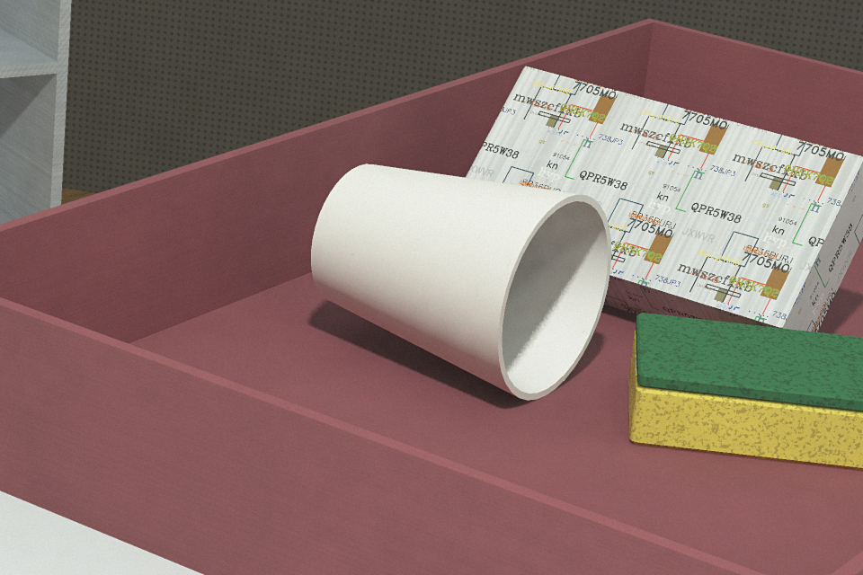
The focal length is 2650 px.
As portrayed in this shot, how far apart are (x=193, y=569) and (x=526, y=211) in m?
0.232

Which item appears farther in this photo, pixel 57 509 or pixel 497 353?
pixel 497 353

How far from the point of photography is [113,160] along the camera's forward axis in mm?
4232

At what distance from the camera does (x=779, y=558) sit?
1013mm

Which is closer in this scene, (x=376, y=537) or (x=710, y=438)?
(x=376, y=537)

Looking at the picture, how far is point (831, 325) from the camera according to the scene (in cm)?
126.0

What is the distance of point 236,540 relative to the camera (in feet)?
3.106

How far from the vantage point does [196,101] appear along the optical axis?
4174 mm

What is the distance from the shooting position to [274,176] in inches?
47.74

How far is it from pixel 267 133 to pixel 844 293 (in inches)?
114.63

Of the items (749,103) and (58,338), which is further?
(749,103)

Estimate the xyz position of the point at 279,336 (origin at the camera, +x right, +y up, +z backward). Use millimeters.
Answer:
(-68, -22, -1179)

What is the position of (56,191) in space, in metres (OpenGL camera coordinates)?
(-0.349, 0.089, -2.462)

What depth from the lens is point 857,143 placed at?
1.433m

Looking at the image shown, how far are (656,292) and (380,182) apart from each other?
0.147 meters

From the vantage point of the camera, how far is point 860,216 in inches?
47.87

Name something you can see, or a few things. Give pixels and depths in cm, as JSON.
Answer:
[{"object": "box", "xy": [688, 200], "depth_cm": 122.2}]

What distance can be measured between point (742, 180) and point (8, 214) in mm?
1433
